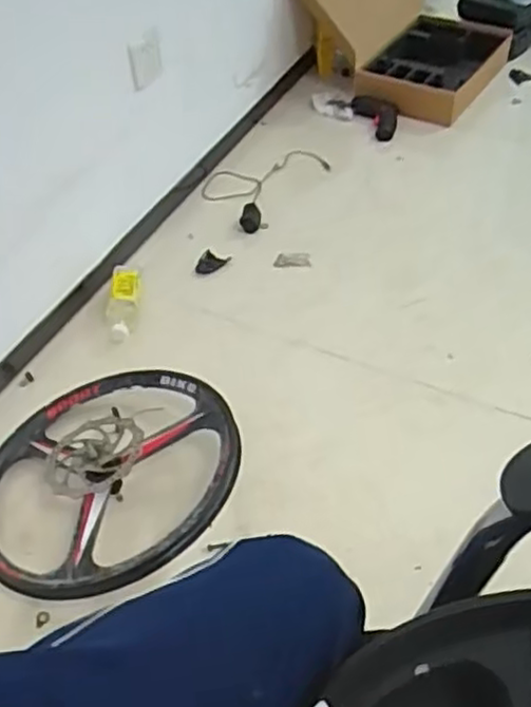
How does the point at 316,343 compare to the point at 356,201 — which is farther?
the point at 356,201

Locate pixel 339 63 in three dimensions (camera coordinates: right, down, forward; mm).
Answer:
(207, -815, 2179)

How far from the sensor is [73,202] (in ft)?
4.392

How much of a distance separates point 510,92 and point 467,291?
81.4cm

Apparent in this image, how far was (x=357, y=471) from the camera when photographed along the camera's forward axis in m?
1.178

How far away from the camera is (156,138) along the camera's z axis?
1582mm

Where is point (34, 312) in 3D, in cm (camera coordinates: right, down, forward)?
(-40.9, -7.2, 131.9)

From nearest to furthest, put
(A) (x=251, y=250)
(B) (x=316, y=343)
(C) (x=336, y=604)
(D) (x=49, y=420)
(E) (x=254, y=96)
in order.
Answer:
(C) (x=336, y=604), (D) (x=49, y=420), (B) (x=316, y=343), (A) (x=251, y=250), (E) (x=254, y=96)

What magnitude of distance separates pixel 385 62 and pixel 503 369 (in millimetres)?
1014

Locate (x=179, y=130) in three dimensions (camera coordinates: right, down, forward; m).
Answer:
(-0.185, -0.479, 1.640)

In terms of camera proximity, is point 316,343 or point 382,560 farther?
point 316,343

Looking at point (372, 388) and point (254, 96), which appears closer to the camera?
point (372, 388)

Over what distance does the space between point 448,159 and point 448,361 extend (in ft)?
2.015

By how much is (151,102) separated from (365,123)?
568 millimetres

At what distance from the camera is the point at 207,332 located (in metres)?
1.363

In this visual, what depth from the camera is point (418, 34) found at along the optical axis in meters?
2.011

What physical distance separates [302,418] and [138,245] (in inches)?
22.19

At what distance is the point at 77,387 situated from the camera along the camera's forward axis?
4.120 feet

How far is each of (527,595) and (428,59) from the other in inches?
69.41

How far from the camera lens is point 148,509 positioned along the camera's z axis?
1154mm

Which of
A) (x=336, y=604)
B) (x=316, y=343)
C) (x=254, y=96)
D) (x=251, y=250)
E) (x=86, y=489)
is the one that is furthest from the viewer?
(x=254, y=96)

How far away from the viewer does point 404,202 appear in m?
1.638

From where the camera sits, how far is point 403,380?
50.90 inches
